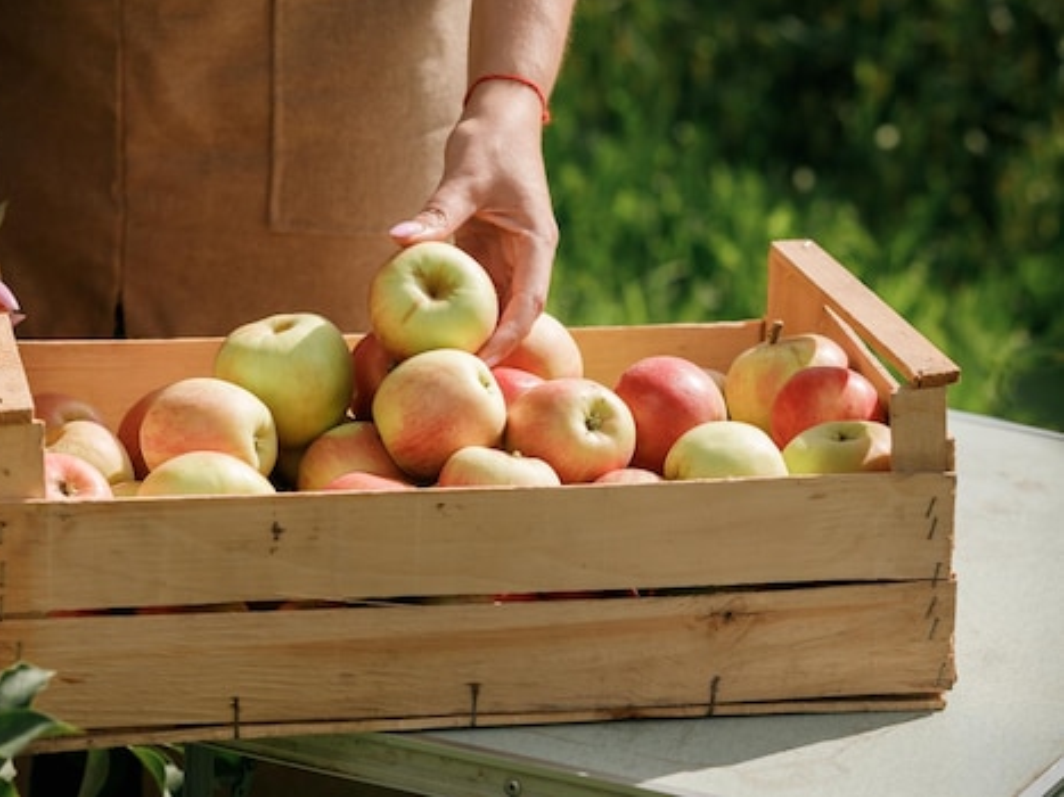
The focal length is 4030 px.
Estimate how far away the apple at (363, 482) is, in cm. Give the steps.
Opposite edges: (323, 487), (414, 487)
Physical size ≈ 4.7 cm
Apparent size = 414 - 323 = 91 px
Distance from the camera = focal length * physical size / apparent size = 4030 * 4.7 / 91 = 208.1 cm
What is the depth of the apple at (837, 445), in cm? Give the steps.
Opposite edges: (782, 450), (891, 445)
Physical size ≈ 5.6 cm
Apparent size = sqrt((891 - 782)^2 + (450 - 445)^2) = 109 px
Distance from the camera = focal length * physical size / apparent size = 4030 * 5.6 / 109 = 207.0 cm
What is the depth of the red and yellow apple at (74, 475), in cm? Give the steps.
Opposite edges: (44, 484), (109, 484)
Physical size ≈ 3.3 cm
Apparent size = 109 - 44 = 65 px
Distance from the camera = focal length * physical size / apparent size = 4030 * 3.3 / 65 = 204.6 cm
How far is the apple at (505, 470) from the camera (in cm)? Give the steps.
Opposite edges: (436, 481), (561, 481)
Physical size ≈ 6.4 cm
Apparent size = 561 - 436 = 125 px
Distance from the camera = focal length * physical size / apparent size = 4030 * 6.4 / 125 = 206.3 cm
